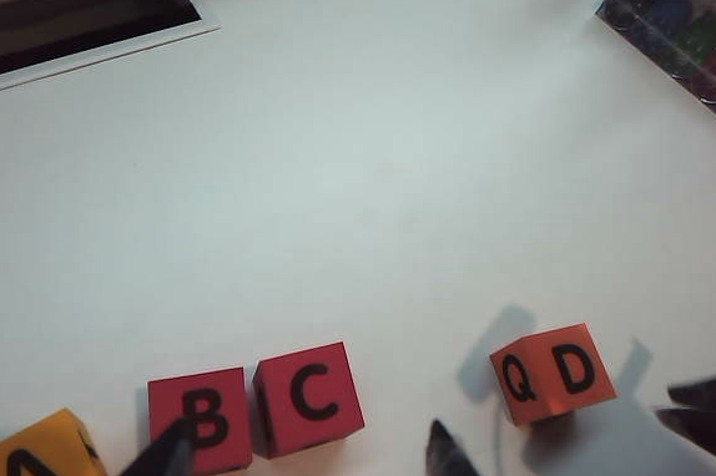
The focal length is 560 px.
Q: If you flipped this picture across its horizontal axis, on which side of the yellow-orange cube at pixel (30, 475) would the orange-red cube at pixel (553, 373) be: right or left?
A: right
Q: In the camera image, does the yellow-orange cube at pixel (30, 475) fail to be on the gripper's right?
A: yes
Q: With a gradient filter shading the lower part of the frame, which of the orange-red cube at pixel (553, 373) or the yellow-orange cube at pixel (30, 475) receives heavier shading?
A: the yellow-orange cube
